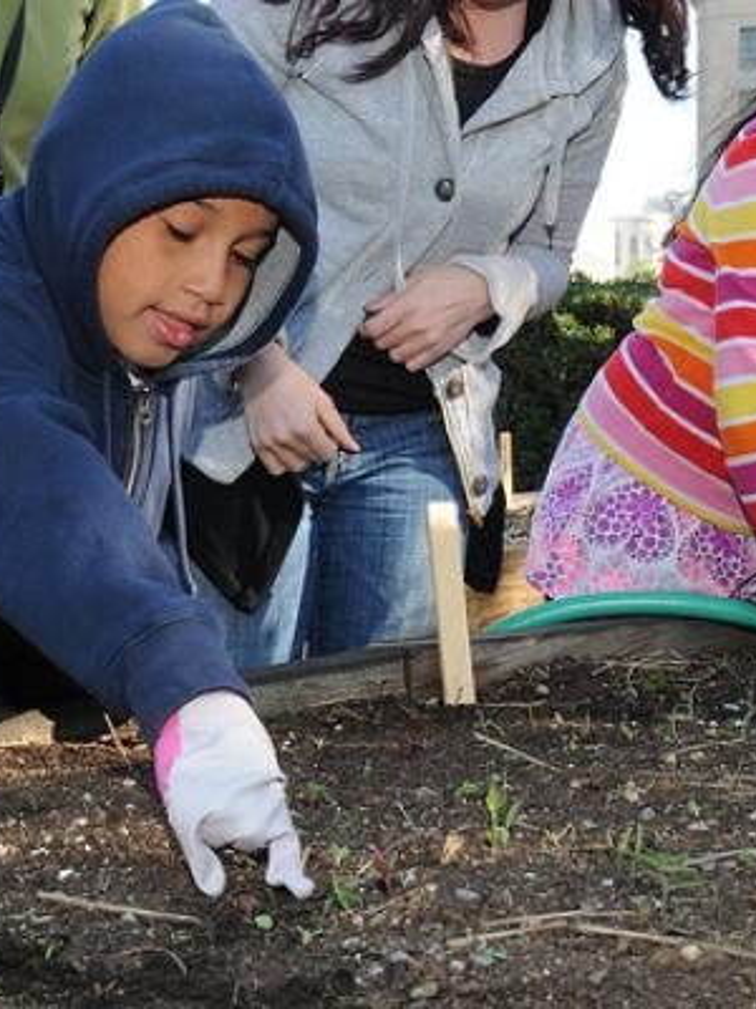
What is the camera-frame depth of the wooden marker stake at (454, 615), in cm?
304.6
